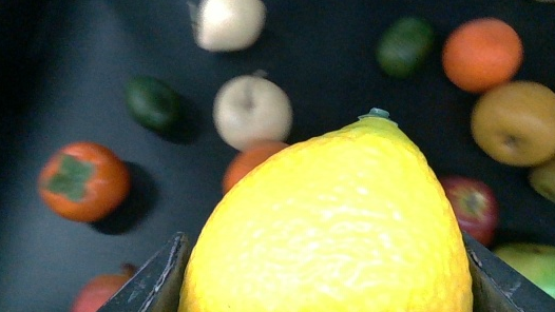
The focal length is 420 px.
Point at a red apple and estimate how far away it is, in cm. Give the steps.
Position in the image: (472, 197)
Edge pixels: (461, 176), (491, 243)
Size in the image = √((491 - 461)² + (243 - 176)²) = 73 px
Physical size ≈ 6.7 cm
Distance = focal length × physical size / size in the image = 420 × 6.7 / 73 = 38.5 cm
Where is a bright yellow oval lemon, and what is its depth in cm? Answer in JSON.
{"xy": [326, 287], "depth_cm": 6.9}
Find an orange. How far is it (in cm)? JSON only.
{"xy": [483, 52], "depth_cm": 47.3}
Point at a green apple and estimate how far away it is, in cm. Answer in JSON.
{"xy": [553, 268], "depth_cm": 35.2}
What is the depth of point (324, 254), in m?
0.072
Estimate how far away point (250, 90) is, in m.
0.474
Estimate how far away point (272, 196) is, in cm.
8.1
